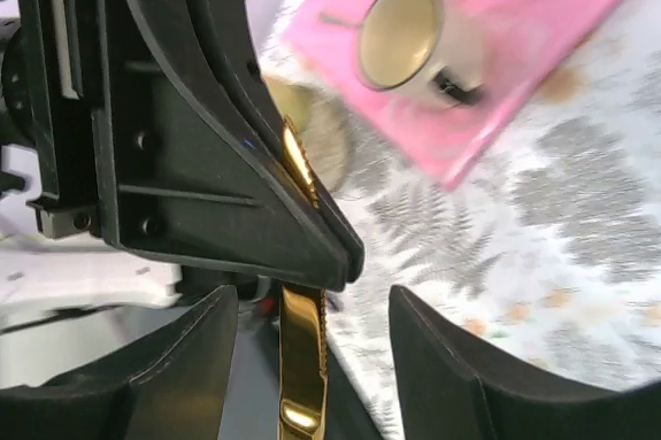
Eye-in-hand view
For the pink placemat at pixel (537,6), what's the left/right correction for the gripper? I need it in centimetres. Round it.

Roughly 17 centimetres to the right.

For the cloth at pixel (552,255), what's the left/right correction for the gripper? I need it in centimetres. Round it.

Roughly 18 centimetres to the right.

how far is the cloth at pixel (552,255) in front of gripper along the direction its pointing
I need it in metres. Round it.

0.13 metres along the approach axis.

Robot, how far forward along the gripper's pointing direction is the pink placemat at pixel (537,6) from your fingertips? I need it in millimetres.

Roughly 280 millimetres ahead of the tips.

